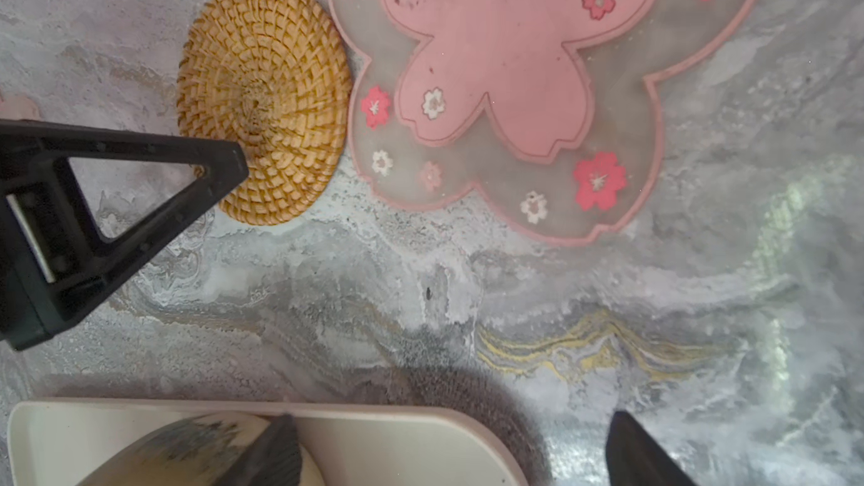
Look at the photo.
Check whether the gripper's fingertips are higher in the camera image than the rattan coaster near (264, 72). No.
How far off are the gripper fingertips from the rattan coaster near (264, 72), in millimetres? 166 mm.
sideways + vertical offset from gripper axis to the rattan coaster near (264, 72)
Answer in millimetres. Left 82 mm and up 49 mm.
